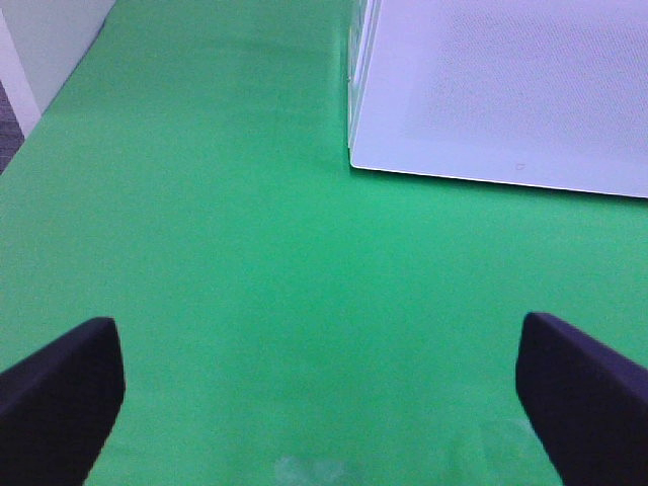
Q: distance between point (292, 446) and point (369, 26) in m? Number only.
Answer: 0.35
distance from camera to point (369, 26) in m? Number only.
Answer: 0.45
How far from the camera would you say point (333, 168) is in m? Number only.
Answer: 0.54
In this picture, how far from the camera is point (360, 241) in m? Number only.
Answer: 0.48
